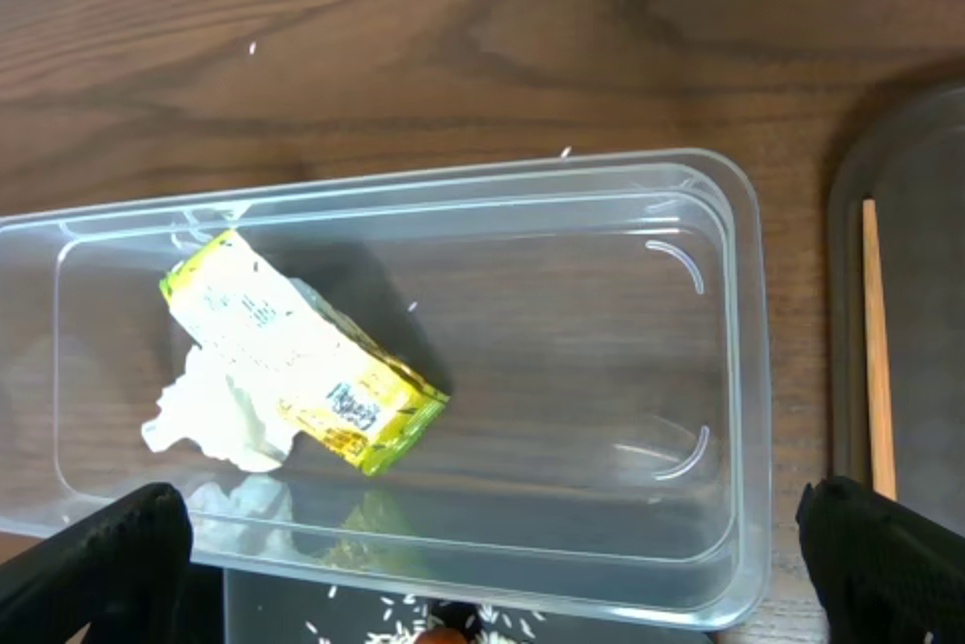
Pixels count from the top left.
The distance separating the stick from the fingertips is 21.2 centimetres.
